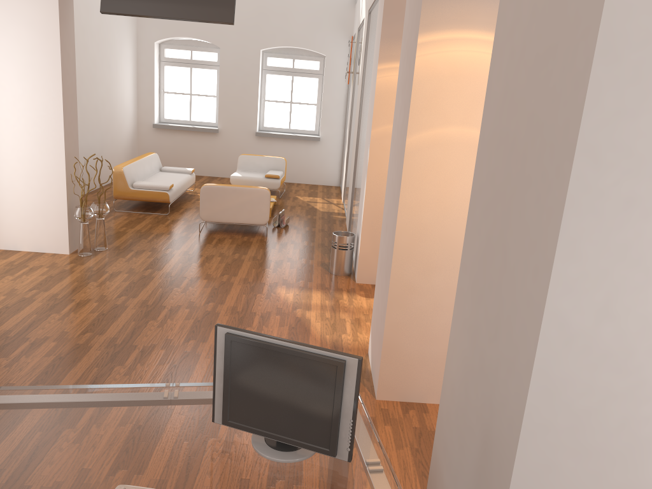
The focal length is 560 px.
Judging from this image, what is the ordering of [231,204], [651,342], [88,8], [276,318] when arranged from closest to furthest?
[651,342], [276,318], [231,204], [88,8]

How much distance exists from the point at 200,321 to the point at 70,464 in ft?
9.75

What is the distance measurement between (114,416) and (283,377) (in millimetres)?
699

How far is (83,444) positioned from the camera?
191cm

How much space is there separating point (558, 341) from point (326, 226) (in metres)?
7.19

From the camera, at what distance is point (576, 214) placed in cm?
116

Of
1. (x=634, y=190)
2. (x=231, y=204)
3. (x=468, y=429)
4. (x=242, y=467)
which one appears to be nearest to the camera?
(x=634, y=190)

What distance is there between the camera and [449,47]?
125 inches

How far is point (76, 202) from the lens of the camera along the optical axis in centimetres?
627

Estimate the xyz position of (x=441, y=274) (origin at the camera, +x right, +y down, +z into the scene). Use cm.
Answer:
(72, 19, 354)

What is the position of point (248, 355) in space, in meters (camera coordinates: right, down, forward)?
(-0.26, 0.37, 1.88)

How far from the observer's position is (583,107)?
1.10 meters

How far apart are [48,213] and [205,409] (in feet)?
15.6

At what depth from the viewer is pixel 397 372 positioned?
3.72 meters

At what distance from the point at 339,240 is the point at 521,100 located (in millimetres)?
4706

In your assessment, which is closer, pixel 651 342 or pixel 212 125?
pixel 651 342

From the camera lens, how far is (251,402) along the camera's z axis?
1926 mm

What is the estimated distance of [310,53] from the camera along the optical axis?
1163cm

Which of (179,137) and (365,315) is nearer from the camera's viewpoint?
(365,315)

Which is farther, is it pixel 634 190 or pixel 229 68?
pixel 229 68

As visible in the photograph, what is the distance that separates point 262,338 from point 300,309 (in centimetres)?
334

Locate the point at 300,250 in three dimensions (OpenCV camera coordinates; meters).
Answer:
(-0.32, 0.08, 7.07)

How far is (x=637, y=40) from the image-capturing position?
107cm
